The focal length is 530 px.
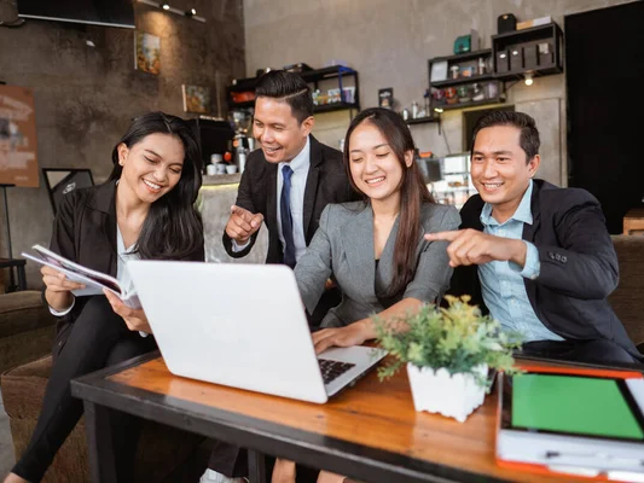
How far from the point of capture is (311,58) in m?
7.43

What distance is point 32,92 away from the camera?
545 cm

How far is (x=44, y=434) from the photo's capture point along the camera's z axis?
1.40m

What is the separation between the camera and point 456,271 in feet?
5.89

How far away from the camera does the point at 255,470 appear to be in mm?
1456

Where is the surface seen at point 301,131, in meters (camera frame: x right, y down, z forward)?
(-0.09, -0.50, 2.38)

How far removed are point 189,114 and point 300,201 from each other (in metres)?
5.28

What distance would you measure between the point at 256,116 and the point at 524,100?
4.49 meters

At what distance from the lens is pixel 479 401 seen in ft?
2.84

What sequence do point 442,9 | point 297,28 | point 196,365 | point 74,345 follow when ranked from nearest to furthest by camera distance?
point 196,365, point 74,345, point 442,9, point 297,28

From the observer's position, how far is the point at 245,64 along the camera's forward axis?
8064mm

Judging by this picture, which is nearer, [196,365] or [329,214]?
[196,365]

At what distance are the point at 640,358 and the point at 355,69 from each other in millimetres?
6121

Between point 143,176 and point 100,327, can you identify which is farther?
point 143,176

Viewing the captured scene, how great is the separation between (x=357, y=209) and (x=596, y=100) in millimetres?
4975

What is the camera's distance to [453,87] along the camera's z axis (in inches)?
240

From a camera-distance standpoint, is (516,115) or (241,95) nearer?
(516,115)

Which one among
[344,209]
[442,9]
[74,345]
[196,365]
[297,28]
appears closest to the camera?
[196,365]

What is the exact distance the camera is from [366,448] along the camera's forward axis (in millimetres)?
742

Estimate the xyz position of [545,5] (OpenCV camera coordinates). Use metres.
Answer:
(2.43, -2.56, 5.72)

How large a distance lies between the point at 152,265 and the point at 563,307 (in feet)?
3.70

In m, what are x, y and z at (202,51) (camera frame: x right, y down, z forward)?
(-1.68, -2.68, 7.42)

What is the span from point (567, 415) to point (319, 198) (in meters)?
1.77
